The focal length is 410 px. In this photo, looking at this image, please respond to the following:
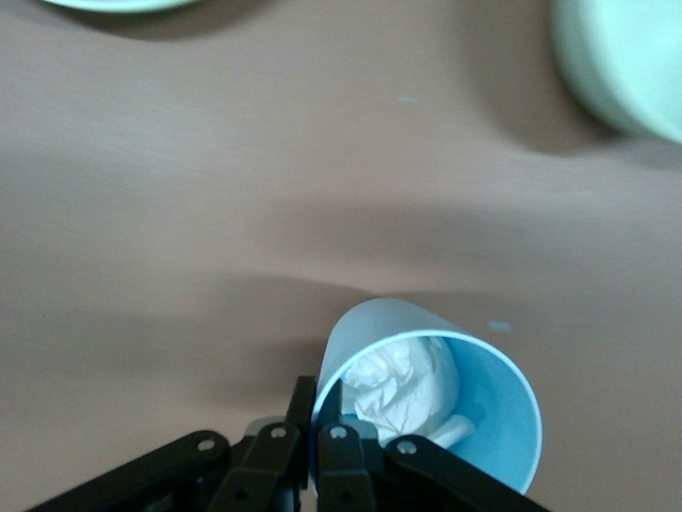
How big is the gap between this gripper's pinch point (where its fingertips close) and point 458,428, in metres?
0.061

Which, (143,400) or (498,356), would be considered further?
(143,400)

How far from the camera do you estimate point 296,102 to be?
0.678 feet

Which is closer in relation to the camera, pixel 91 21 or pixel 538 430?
pixel 538 430

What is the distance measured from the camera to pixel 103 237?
210 millimetres

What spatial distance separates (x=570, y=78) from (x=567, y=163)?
0.050 meters

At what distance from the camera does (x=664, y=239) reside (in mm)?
236

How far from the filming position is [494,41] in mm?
209

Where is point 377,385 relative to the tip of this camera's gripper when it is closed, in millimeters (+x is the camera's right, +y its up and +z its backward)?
(26, 5, -25)

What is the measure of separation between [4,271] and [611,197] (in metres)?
0.326

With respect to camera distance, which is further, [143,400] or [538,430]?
[143,400]

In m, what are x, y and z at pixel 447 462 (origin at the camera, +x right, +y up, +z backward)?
(0.026, -0.051, -0.104)

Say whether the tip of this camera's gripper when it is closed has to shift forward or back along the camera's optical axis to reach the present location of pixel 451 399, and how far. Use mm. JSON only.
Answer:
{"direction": "forward", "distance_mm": 29}

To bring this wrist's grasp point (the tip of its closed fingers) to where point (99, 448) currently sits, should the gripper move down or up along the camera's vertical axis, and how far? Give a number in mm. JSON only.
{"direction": "down", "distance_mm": 43}

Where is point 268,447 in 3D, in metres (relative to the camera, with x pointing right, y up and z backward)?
(-0.021, -0.050, -0.111)

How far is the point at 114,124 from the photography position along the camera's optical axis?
0.661 ft

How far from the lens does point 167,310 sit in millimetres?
219

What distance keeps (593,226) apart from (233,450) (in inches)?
8.61

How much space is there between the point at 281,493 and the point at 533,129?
0.209 metres

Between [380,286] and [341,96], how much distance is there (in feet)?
0.332

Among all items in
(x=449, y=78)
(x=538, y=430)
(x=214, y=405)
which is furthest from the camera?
(x=214, y=405)

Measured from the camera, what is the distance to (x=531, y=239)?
0.229m

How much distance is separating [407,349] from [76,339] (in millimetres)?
174

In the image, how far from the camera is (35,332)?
0.216 meters

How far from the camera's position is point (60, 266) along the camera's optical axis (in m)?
0.211

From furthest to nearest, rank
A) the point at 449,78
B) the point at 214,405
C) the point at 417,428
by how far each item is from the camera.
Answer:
the point at 214,405 > the point at 449,78 > the point at 417,428

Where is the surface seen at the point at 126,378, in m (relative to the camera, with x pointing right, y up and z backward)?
(-0.119, -0.064, -0.224)
